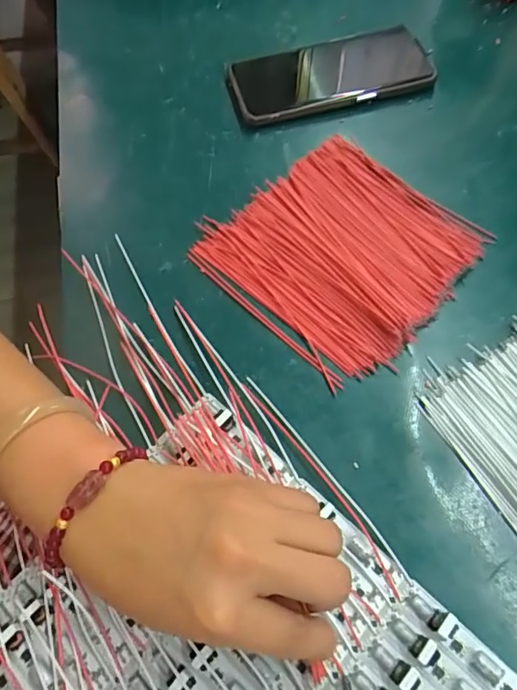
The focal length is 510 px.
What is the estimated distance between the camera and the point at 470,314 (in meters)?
0.329

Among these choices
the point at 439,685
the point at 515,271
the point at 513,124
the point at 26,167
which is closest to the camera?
the point at 439,685

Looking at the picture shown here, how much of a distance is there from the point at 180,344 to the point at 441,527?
7.40 inches

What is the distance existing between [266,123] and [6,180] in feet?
3.704

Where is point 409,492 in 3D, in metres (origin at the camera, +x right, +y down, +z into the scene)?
(0.084, 0.082, 0.282)

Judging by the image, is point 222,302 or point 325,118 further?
point 325,118

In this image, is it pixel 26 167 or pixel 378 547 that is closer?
pixel 378 547

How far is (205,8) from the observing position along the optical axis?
481 mm

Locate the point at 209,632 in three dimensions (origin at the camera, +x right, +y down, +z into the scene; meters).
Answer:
(-0.018, 0.107, 0.189)

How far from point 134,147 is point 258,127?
103 mm

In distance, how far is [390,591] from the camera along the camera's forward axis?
26.0 cm

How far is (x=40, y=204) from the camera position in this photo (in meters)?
1.298

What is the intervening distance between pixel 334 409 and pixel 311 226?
131mm

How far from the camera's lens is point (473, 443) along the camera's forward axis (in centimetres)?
28.8

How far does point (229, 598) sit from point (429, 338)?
204 millimetres

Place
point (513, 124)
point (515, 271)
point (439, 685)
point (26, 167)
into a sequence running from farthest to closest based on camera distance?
1. point (26, 167)
2. point (513, 124)
3. point (515, 271)
4. point (439, 685)

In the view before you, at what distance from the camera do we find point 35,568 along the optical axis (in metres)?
0.274

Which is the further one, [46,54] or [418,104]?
[46,54]

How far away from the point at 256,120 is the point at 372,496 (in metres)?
0.301

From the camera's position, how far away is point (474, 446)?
11.33 inches

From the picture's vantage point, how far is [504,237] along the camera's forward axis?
352 mm

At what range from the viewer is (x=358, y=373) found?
1.034 ft

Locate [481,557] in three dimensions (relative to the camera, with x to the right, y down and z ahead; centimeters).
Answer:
(11.7, 11.1, 26.6)
